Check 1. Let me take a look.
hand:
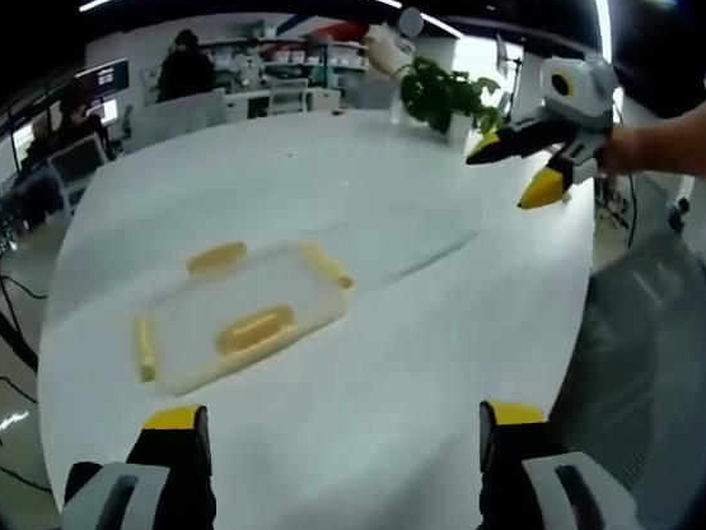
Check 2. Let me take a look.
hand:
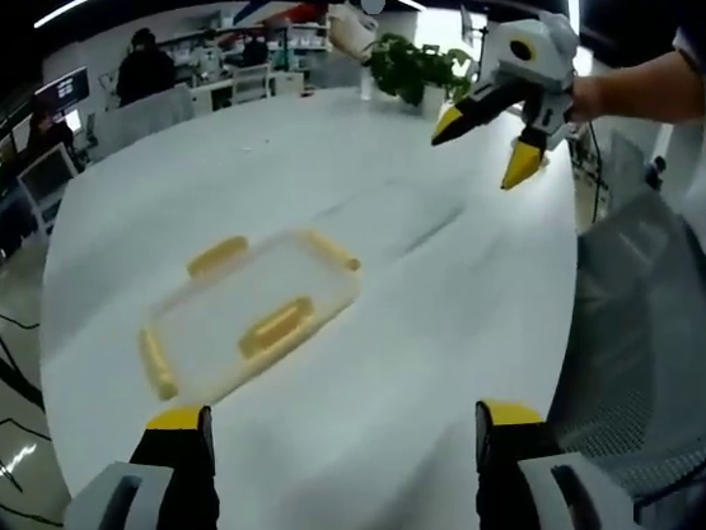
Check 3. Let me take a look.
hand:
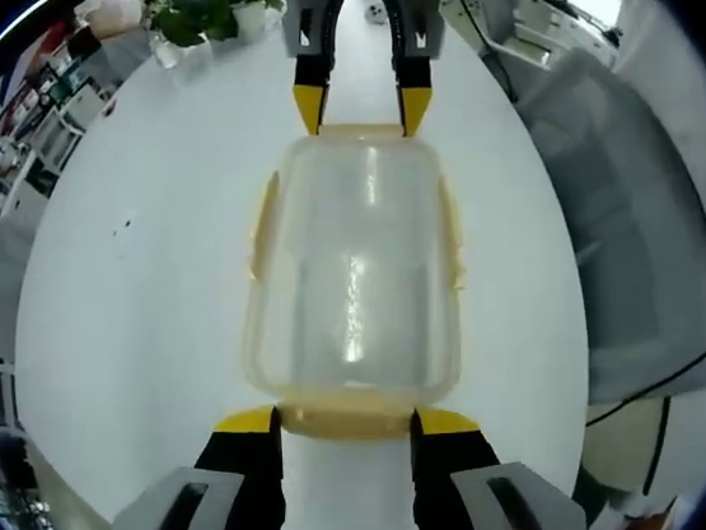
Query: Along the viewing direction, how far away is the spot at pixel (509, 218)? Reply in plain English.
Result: It's roughly 26 cm from the lens.
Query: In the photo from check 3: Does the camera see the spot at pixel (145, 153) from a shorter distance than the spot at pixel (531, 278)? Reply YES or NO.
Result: NO.
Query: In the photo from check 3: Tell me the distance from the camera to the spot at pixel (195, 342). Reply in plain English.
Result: Estimated at 23 cm.
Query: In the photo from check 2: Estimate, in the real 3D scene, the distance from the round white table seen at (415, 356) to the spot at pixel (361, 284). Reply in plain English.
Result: About 8 cm apart.
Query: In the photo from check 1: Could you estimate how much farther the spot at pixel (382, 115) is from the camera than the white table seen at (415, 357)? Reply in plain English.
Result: Looks like 98 cm.
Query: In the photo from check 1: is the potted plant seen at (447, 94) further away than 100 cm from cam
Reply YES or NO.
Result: NO.
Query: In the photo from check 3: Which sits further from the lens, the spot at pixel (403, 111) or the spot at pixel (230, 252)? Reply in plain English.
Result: The spot at pixel (230, 252), it's more distant.
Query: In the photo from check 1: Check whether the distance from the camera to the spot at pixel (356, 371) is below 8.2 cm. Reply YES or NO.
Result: NO.
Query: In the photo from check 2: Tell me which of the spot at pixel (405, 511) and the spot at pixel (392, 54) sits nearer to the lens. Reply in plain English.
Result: The spot at pixel (405, 511), I think.
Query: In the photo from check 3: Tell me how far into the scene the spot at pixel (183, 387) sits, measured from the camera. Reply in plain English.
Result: The depth is 21 cm.
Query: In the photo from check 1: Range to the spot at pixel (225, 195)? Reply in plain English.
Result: Roughly 39 cm.
